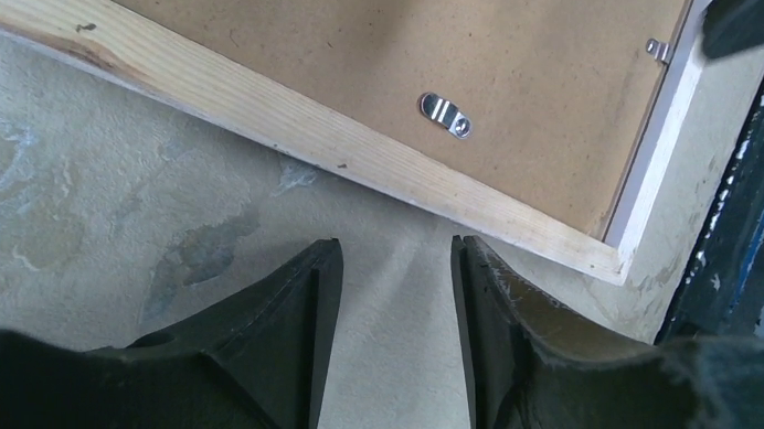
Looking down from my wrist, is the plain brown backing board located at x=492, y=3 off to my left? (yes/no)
No.
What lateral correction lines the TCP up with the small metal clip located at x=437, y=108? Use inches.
0.5 in right.
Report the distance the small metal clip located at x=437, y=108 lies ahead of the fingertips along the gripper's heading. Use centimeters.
Roughly 3.7 cm.
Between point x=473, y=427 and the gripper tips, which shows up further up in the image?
The gripper tips.
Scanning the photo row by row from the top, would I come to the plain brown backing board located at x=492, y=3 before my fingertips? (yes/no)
Yes.
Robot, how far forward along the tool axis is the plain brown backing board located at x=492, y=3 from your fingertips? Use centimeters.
Roughly 6.8 cm.
